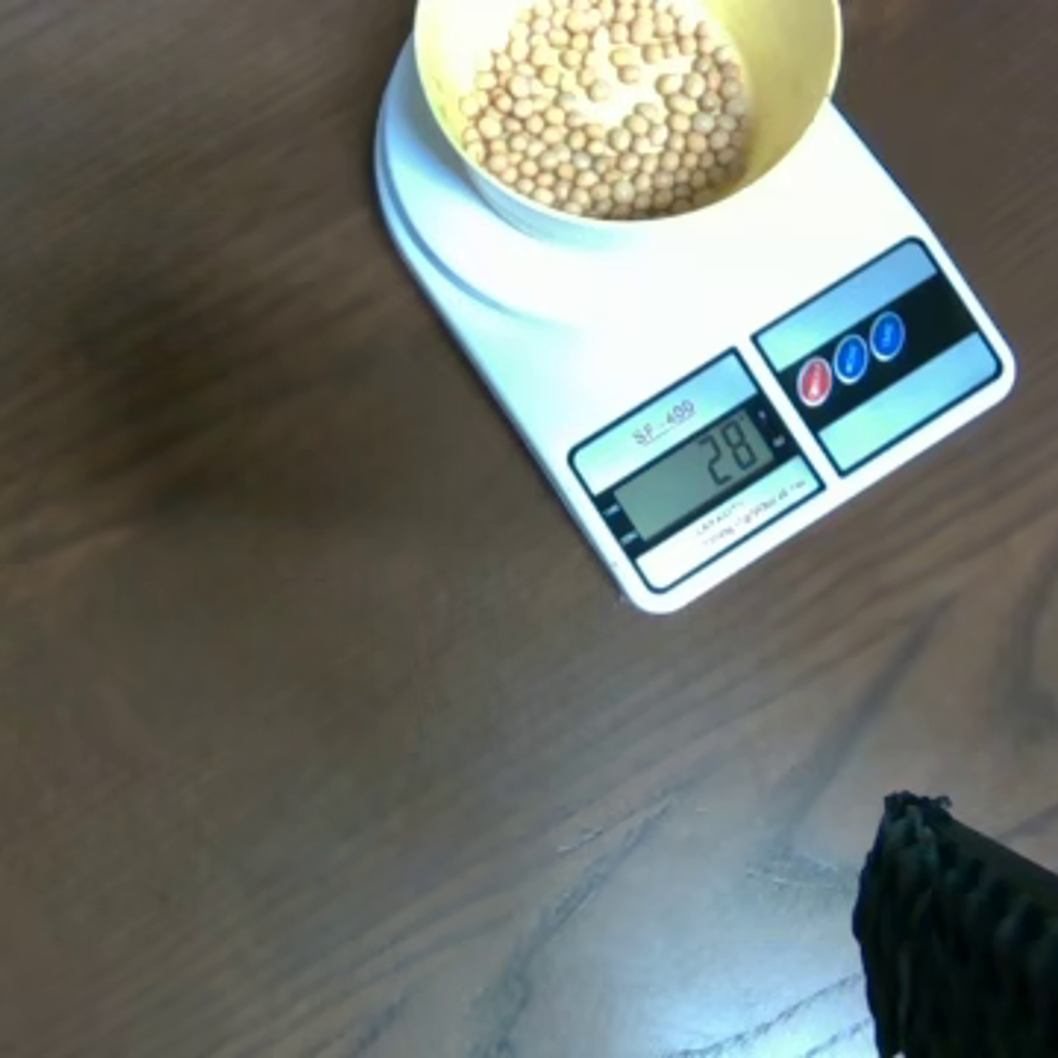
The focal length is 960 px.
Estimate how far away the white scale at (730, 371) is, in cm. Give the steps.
Physical size ≈ 15.2 cm
Opposite edges: (479, 373), (850, 130)
Apparent size = √((850 - 479)² + (373 - 130)²) = 443 px
Depth = focal length · physical size / apparent size = 960 · 15.2 / 443 = 32.9 cm
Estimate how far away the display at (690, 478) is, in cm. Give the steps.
Physical size ≈ 5.1 cm
Opposite edges: (631, 518), (761, 432)
Apparent size = √((761 - 631)² + (518 - 432)²) = 156 px
Depth = focal length · physical size / apparent size = 960 · 5.1 / 156 = 31.4 cm
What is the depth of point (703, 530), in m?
0.308
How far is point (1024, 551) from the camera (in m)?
0.317
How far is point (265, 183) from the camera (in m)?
0.354
